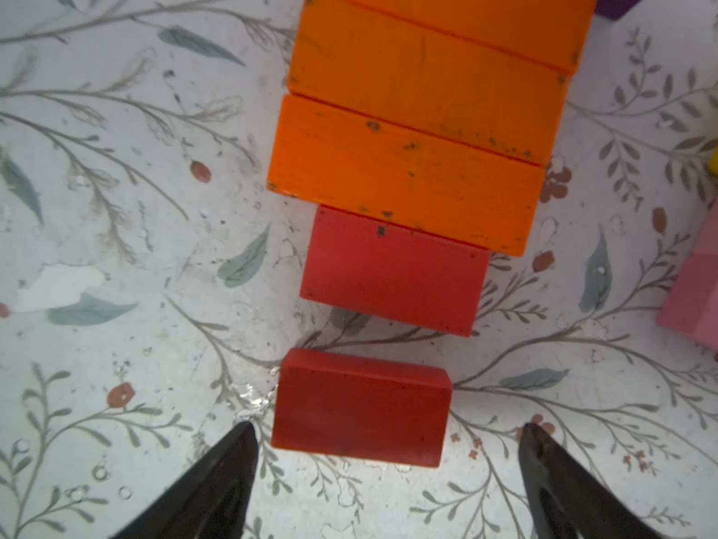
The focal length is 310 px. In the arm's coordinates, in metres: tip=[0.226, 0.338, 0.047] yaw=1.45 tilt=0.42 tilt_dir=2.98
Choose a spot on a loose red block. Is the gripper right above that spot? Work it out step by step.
Loose red block: at (362, 407)
Spot straight below the gripper: (390, 421)
Gap right in the image ≈ -0.010 m
Gap up in the image ≈ 0.005 m
Image right, in the arm's axes = (cos(yaw), sin(yaw)) = (cos(1.45), sin(1.45)) = (0.121, 0.993)
Image up, in the arm's axes = (-sin(yaw), cos(yaw)) = (-0.993, 0.121)
Move = gap right × image right + gap up × image up = -0.010 × (0.121, 0.993) + 0.005 × (-0.993, 0.121) = (-0.006, -0.009) m
Goal = tip + move = (0.226, 0.338) + (-0.006, -0.009) = (0.220, 0.329) m
Length of the move = √((-0.006)² + (-0.009)²) = 0.011 m
Lined up (within 0.02 m)? 0.011 < 0.02, so yes
